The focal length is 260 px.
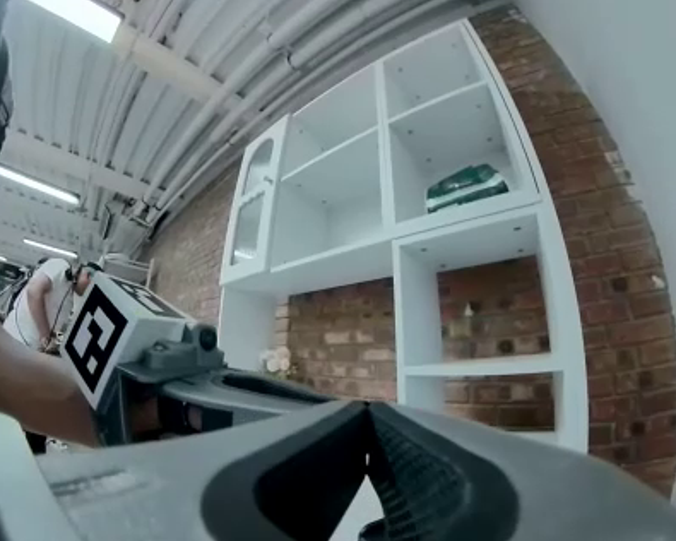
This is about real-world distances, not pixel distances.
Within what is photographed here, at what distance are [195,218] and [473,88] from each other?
2649 mm

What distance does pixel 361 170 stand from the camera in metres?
0.810

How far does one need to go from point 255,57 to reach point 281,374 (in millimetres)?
1690

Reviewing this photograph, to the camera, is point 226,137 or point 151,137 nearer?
point 226,137

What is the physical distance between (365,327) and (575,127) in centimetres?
99.0

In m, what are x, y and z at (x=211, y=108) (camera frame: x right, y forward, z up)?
(-0.932, 1.608, 1.144)

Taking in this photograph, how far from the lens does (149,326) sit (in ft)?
0.503

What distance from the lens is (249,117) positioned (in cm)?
176.7

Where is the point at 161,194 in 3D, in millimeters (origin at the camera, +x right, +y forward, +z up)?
(-2083, 2720, 876)

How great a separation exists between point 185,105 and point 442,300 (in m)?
2.695

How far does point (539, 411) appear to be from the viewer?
0.488 meters

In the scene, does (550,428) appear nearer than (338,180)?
Yes

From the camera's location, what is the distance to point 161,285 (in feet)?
9.144

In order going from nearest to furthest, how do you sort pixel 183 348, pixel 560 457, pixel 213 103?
1. pixel 560 457
2. pixel 183 348
3. pixel 213 103

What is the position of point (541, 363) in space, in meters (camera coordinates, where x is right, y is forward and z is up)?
(0.299, 0.304, -0.142)

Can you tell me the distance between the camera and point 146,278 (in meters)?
3.400

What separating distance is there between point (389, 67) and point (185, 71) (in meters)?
1.790

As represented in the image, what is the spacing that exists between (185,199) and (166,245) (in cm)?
65.8

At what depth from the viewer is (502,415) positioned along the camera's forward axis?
0.545 metres

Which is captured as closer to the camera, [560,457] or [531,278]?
[560,457]

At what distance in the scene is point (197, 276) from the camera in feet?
6.742

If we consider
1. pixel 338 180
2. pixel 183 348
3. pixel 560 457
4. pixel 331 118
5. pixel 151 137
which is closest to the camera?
pixel 560 457

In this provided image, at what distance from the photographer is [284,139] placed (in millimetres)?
932
